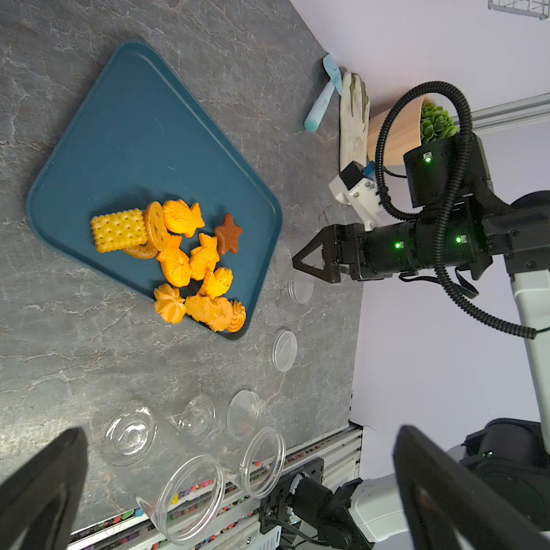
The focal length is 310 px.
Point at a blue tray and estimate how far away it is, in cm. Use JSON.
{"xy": [142, 147], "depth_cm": 32.6}
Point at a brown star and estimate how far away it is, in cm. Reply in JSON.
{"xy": [227, 232], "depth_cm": 39.6}
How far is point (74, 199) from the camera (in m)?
0.281
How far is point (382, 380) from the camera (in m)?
0.775
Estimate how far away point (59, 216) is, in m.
0.273
